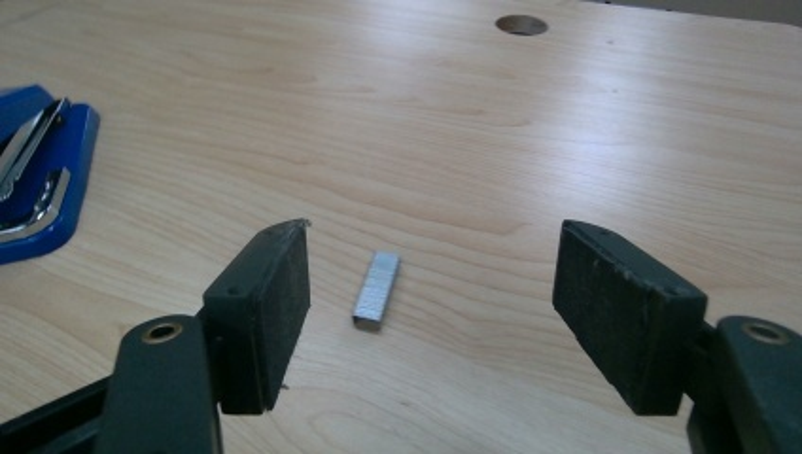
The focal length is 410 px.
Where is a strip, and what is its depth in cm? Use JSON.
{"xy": [375, 288], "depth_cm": 18.4}
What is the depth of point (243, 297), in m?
0.07
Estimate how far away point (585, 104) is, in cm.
29.4
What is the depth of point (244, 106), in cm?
30.0
